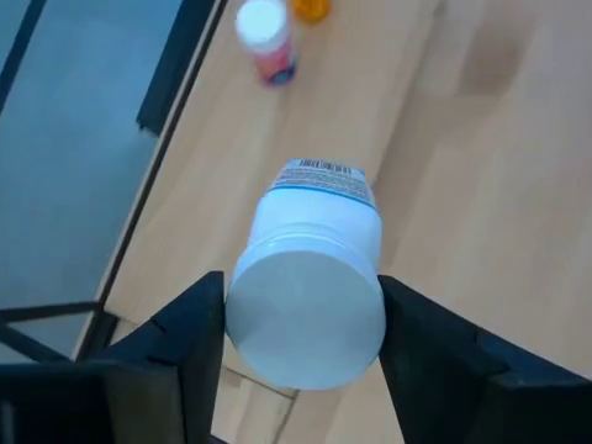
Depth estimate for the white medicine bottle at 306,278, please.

91 mm from the camera.

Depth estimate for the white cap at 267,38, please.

311 mm from the camera.

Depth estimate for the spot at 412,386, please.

79 mm from the camera.

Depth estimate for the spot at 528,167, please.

385 mm from the camera.

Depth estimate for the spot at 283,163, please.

371 mm from the camera.

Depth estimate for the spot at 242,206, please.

370 mm from the camera.

